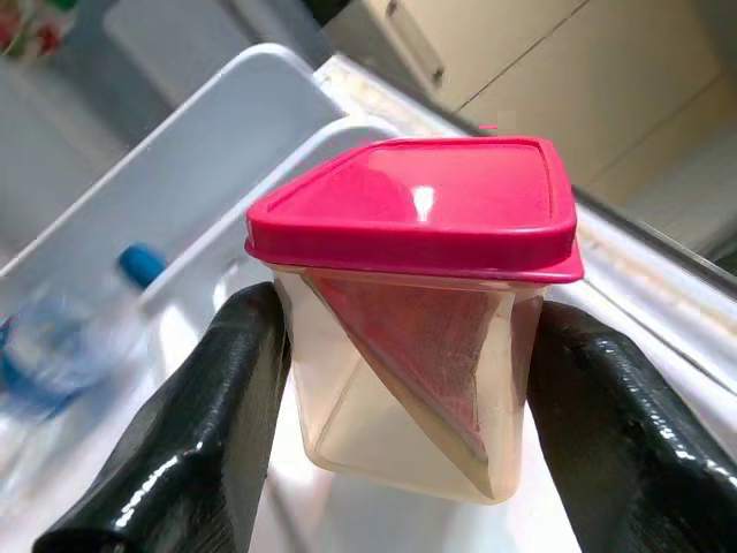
Question: How far into the scene is the point at (367, 255), counting from the camera? Measure in inches. Return JSON.
Answer: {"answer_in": 3.0}

Question: please estimate depth for the point at (279, 251)
Measure in inches. Return JSON.
Answer: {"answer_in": 3.2}

Question: How much further from the camera does the point at (103, 334) appear to be than the point at (309, 353)? Measure in inches. Return JSON.
Answer: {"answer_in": 8.1}

Question: Measured from the camera, is the point at (256, 96) farther than the point at (319, 362)? Return JSON.
Answer: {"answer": true}

Question: How far off is the point at (62, 377) from whoever took this picture? Measure in inches. Return JSON.
Answer: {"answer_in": 10.4}

